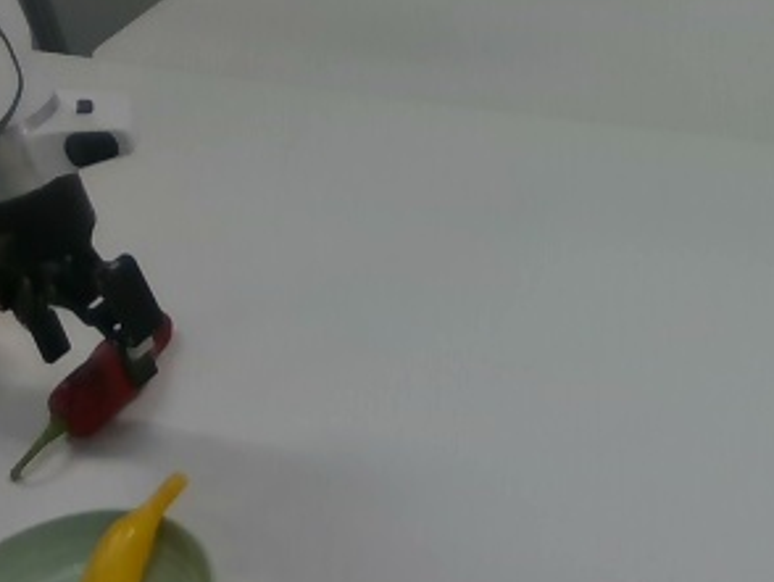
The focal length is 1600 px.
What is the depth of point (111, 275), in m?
1.078
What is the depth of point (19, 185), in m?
1.043
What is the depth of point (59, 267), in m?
1.099
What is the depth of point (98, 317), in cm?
110.7
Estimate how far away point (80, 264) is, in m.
1.093
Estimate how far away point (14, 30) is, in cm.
101.8
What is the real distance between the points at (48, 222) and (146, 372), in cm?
13.3
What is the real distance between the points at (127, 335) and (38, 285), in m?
0.083
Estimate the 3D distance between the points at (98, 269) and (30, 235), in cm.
5.0
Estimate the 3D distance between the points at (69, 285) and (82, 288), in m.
0.011
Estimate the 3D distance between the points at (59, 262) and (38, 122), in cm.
10.8
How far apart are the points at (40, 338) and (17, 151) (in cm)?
19.7
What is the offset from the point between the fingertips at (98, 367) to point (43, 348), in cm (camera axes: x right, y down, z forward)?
-4.3, -1.3, 0.9
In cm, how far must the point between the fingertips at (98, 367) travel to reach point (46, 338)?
4.8
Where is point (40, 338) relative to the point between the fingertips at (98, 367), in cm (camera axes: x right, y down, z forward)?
-4.4, -2.1, 0.6
